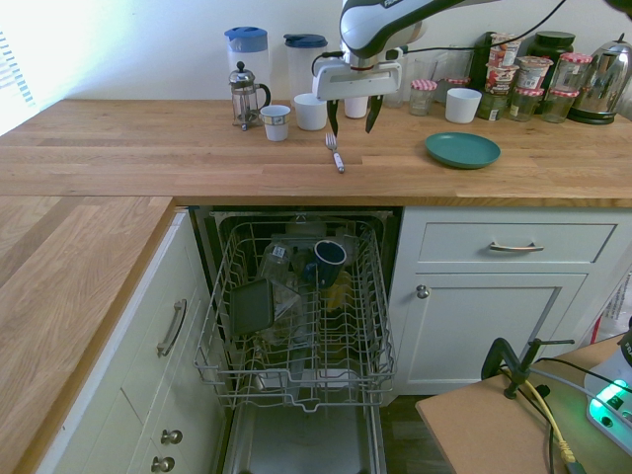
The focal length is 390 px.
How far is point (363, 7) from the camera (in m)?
0.63
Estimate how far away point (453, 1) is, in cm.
55.4
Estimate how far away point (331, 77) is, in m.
0.83
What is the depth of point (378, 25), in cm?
62.9
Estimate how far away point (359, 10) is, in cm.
63.6
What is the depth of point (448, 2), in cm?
55.5
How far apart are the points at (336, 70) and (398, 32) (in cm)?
17.8
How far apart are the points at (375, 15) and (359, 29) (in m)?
0.03
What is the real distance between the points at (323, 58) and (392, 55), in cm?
14.5
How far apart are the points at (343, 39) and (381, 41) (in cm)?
7.3
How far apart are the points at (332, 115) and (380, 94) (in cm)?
12.0
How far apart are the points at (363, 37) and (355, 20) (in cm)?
2.8
